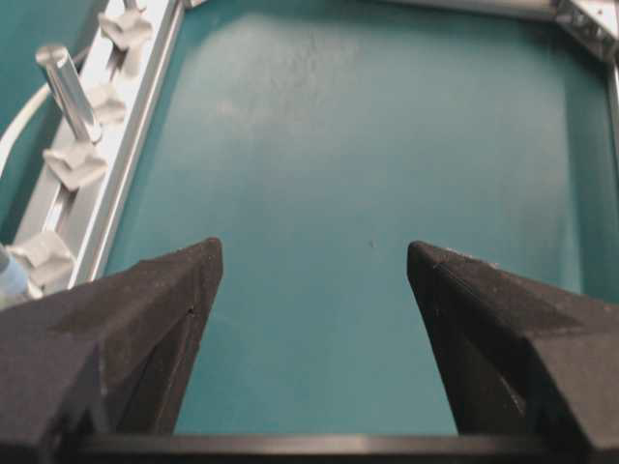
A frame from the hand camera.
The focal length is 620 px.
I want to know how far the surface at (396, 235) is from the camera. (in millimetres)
In camera coordinates, the surface at (396, 235) has a depth of 293 millimetres.
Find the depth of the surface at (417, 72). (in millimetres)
The camera sees the surface at (417, 72) at a depth of 337 millimetres.
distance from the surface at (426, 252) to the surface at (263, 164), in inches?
The estimated distance from the surface at (263, 164) to the surface at (426, 252) is 6.7 inches.
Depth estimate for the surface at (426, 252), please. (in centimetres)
The surface at (426, 252) appears at a camera distance of 14.8 centimetres.
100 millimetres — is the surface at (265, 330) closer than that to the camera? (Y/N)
N
